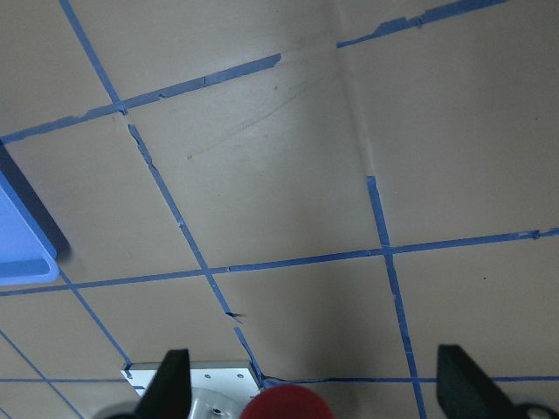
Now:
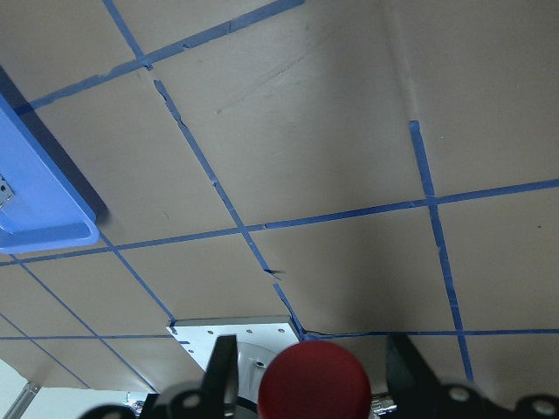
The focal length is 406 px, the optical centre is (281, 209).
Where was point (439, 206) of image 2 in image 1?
[394, 255]
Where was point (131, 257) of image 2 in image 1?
[90, 296]
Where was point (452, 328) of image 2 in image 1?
[408, 375]
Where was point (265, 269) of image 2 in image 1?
[226, 312]
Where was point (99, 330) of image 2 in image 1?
[48, 373]
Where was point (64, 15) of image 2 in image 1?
[45, 59]
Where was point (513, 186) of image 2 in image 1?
[460, 239]
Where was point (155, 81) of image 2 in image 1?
[129, 125]
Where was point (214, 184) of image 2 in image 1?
[180, 226]
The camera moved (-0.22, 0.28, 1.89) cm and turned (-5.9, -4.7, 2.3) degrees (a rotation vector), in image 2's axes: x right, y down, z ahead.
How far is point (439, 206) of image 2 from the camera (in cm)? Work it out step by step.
Match in image 1: (394, 255)
Lens distortion: small
Corrected for the turn = (394, 255) rotated by (5.9, 4.7, -2.3) degrees = (431, 208)
Parallax in x = 431 - 439 = -8 px, too small to triangulate
Depth by eye ≈ 44.7 cm
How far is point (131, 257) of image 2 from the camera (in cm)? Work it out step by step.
Match in image 1: (90, 296)
Lens distortion: small
Corrected for the turn = (90, 296) rotated by (5.9, 4.7, -2.3) degrees = (135, 257)
Parallax in x = 135 - 131 = 4 px, too small to triangulate
Depth by eye ≈ 64.9 cm
